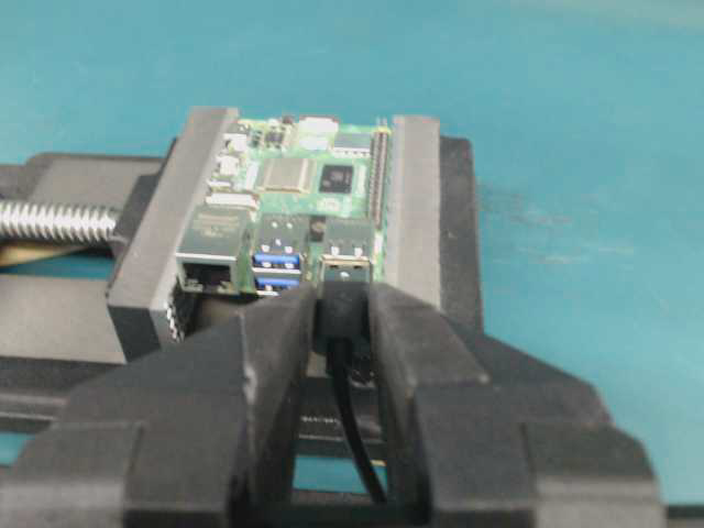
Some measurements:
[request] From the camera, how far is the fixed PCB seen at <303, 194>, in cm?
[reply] 22.8 centimetres, roughly.
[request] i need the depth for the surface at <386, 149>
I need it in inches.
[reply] The depth is 9.7 inches.
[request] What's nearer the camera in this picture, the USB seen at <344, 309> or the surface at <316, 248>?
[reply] The USB seen at <344, 309> is in front.
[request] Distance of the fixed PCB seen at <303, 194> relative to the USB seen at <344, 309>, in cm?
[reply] Estimated: 7.5 centimetres.
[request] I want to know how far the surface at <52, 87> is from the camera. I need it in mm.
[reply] Roughly 384 millimetres from the viewpoint.
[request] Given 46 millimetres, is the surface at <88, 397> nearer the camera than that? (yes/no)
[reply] No.
